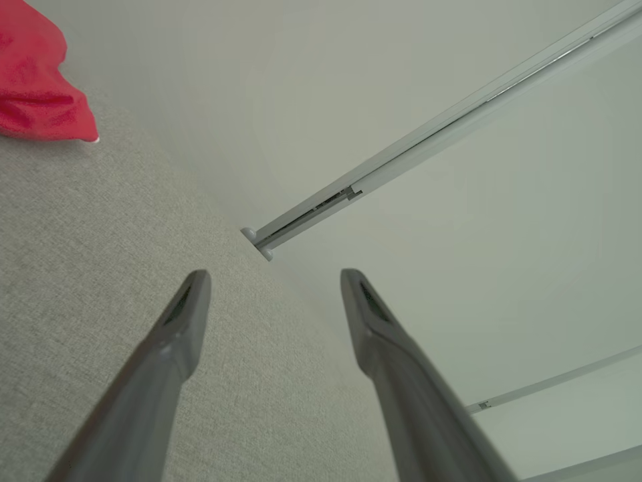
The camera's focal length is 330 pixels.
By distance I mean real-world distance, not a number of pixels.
Prompt: Please give distance of the spot at (469, 98) from the spot at (310, 230).
Response: 435 millimeters

Prompt: Please give distance of the spot at (400, 227) from the spot at (544, 147).
Response: 345 millimeters

Prompt: Please give distance of the spot at (540, 460) from the spot at (613, 202).
Response: 1299 millimeters

Prompt: Farther one, the spot at (540, 460) or the spot at (400, 227)?
Response: the spot at (540, 460)

Prompt: Say the depth of the spot at (613, 202).
Response: 847 millimeters

Prompt: How far is the spot at (310, 230) from me, looking through this camera?
Response: 830 millimeters

Prompt: How far back from the lens is the spot at (469, 98)?
Response: 698 millimeters

